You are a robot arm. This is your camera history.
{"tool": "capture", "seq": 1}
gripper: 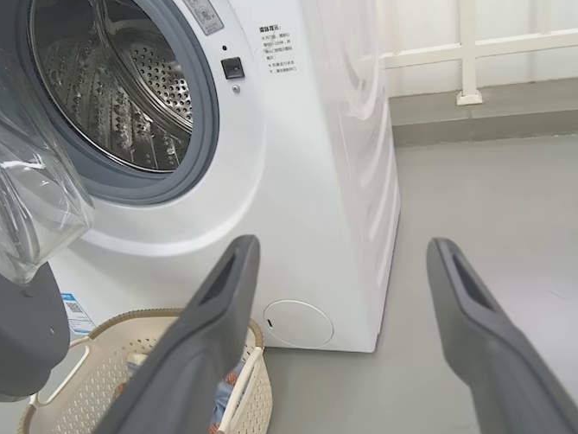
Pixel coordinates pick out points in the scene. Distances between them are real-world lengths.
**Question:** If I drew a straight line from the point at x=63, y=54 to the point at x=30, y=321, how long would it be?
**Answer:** Straight line: 35.8 cm.

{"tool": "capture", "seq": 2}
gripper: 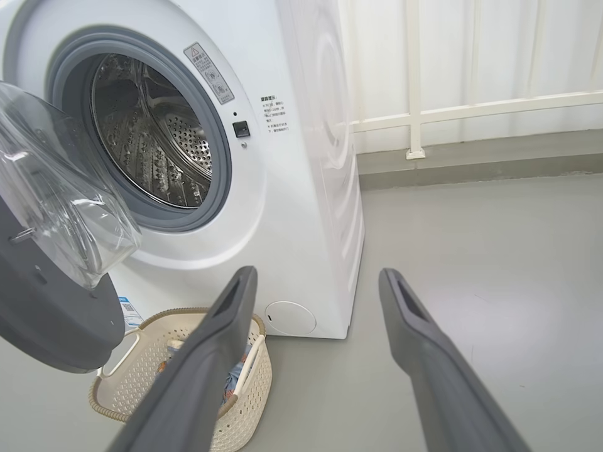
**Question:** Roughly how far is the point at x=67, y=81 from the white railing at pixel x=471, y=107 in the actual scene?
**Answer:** Just about 107.5 cm.

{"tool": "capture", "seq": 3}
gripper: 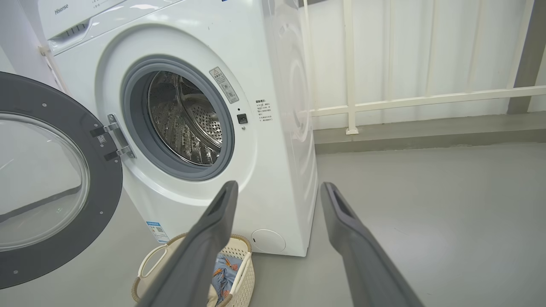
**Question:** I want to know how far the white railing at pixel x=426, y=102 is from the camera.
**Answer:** Close to 100.1 cm.

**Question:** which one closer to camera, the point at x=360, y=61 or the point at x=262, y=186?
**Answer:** Going with the point at x=262, y=186.

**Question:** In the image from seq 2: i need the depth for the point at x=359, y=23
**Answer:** I'd estimate 97.3 cm.

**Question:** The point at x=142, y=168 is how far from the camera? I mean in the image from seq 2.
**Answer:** Depth: 57.3 cm.

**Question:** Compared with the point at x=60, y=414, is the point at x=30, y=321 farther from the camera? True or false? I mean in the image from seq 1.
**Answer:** False

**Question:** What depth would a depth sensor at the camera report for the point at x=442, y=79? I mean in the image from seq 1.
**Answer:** 113.4 cm, roughly.

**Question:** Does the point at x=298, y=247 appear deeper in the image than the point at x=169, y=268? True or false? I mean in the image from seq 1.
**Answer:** False

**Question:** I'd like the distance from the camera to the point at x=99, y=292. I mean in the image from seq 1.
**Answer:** About 70.9 cm from the camera.

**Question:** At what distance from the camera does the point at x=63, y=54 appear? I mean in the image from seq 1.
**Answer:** The point at x=63, y=54 sits about 54.5 cm away.

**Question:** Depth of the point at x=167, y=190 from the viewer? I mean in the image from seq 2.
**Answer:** It's 57.2 cm away.

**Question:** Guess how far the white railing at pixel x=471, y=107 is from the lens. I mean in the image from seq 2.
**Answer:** Maybe 101.2 cm.

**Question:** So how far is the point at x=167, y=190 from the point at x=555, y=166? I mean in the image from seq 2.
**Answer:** Approximately 109.5 cm.

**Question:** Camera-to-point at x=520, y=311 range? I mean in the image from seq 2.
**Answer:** Its depth is about 57.8 cm.

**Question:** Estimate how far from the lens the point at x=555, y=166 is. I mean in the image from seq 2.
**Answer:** Close to 93.8 cm.

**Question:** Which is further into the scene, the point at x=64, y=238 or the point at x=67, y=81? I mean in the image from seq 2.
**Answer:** The point at x=67, y=81 is more distant.

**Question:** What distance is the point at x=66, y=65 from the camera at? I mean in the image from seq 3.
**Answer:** That's 49.9 cm.

